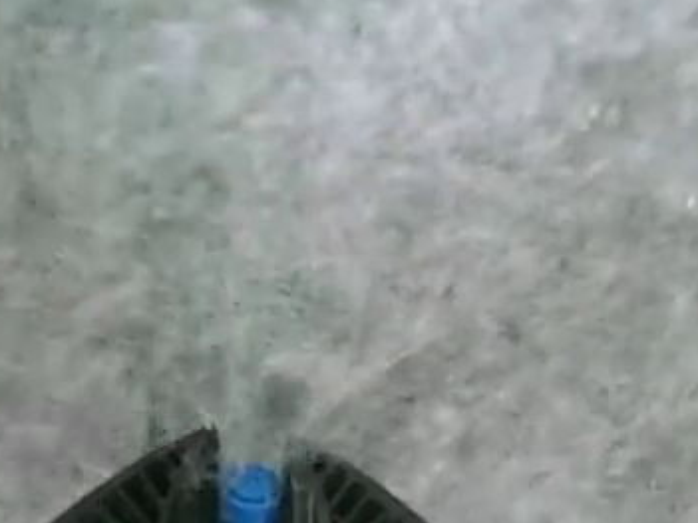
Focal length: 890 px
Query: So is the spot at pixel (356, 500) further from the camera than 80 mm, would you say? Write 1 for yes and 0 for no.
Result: 1
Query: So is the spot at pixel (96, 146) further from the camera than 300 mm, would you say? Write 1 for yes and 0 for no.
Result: 0
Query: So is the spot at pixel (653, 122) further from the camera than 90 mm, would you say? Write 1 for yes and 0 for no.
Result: 1
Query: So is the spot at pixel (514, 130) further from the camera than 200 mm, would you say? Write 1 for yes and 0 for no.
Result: 0
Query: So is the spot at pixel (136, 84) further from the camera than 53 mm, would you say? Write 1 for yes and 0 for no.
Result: 1
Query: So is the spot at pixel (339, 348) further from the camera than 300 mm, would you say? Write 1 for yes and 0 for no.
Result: 0
